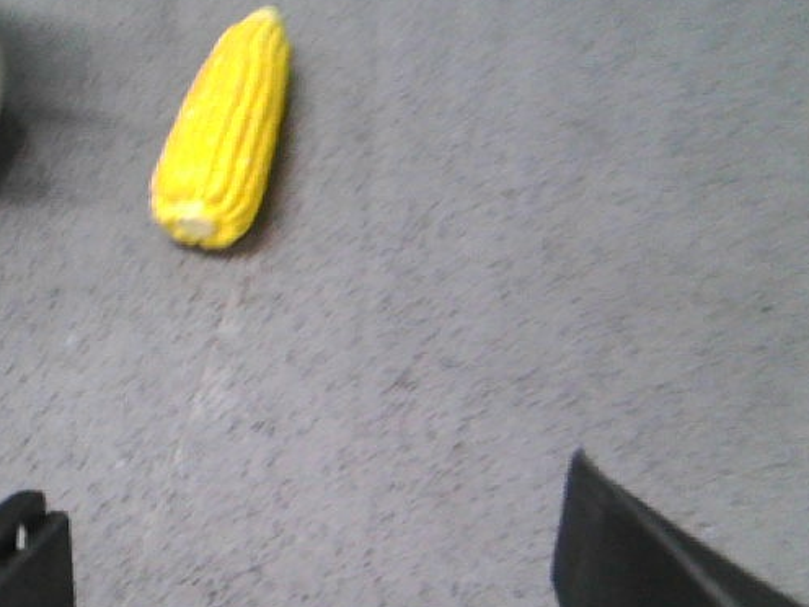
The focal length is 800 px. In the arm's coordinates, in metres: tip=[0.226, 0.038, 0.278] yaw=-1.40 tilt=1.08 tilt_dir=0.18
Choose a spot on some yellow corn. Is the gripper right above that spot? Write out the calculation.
Yellow corn: pixel (217, 157)
Where the gripper would land: below the image
Offset right in the image: about -0.041 m
Offset up in the image: about 0.244 m
Image right, in the arm's axes = (cos(yaw), sin(yaw)) = (cos(-1.40), sin(-1.40)) = (0.170, -0.985)
Image up, in the arm's axes = (-sin(yaw), cos(yaw)) = (0.985, 0.170)
Move = offset right * image right + offset up * image up = -0.041 * (0.170, -0.985) + 0.244 * (0.985, 0.170) = (0.233, 0.082) m
Target = tip + move = (0.226, 0.038) + (0.233, 0.082) = (0.459, 0.120) m
Distance to move = sqrt(0.233^2 + 0.082^2) = 0.247 m
Lined up (within 0.02 m)? 0.247 >= 0.02, so no
